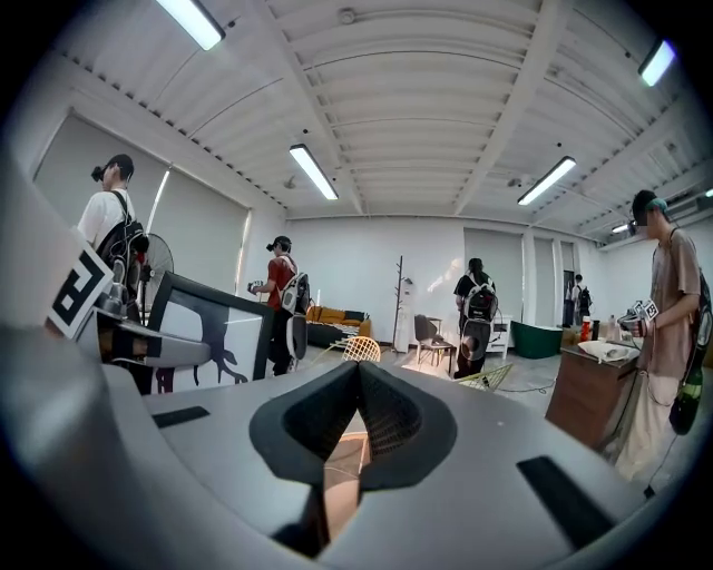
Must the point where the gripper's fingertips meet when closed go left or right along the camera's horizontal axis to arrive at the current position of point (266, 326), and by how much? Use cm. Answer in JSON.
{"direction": "left", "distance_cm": 11.4}

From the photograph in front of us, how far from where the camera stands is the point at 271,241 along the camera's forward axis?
3.539m

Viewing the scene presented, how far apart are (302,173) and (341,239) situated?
159.0cm

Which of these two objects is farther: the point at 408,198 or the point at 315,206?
the point at 315,206

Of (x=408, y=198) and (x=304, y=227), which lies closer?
(x=408, y=198)

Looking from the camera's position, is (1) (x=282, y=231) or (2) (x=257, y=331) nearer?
(2) (x=257, y=331)

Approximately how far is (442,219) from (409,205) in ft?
2.506

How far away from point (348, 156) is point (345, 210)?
4.940 feet

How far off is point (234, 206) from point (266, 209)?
2.435 feet

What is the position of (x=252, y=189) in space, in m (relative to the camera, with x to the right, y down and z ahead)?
(-2.098, -1.689, 2.754)

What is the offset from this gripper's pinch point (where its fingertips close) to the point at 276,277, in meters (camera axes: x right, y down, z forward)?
(-0.801, -0.035, 1.438)

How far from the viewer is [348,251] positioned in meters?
3.570

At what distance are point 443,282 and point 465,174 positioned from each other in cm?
193.0

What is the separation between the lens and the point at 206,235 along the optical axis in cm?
220.6

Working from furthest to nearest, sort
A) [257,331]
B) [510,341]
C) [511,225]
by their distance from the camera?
[511,225] → [510,341] → [257,331]

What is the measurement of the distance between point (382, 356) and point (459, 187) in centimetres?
313.9

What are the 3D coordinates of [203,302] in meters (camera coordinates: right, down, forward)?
(-0.174, 0.029, 0.146)

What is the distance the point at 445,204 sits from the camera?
3001mm

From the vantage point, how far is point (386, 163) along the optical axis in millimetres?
2098

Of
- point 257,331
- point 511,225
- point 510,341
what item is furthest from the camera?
point 511,225

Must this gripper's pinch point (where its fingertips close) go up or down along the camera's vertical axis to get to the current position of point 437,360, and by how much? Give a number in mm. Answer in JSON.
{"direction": "down", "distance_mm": 1324}

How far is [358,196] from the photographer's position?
9.774 feet

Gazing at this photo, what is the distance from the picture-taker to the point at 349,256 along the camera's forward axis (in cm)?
355.2

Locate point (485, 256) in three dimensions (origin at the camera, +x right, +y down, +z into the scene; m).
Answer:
(2.579, -0.396, 2.968)

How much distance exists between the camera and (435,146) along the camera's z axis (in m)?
1.687

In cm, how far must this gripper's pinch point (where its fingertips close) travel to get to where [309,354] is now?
277.3

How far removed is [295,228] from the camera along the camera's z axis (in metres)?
3.920
